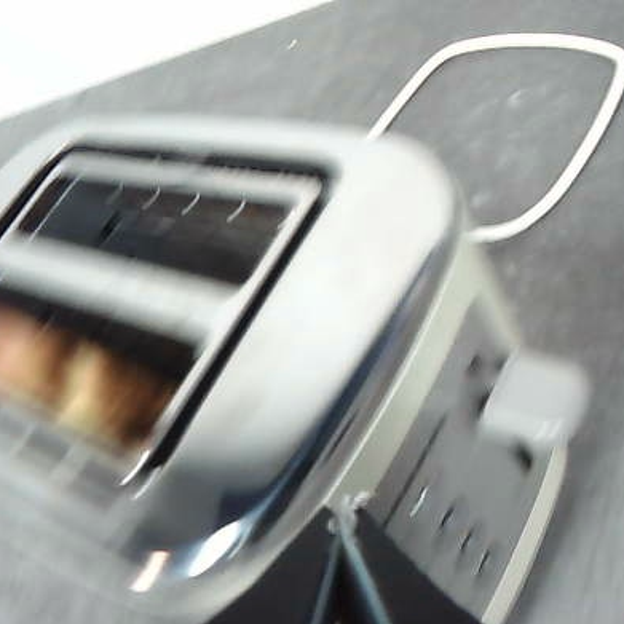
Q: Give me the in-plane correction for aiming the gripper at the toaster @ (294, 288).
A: 1.7 centimeters to the left, 2.2 centimeters up
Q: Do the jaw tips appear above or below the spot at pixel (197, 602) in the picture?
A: above
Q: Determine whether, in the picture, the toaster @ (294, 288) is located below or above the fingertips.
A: above
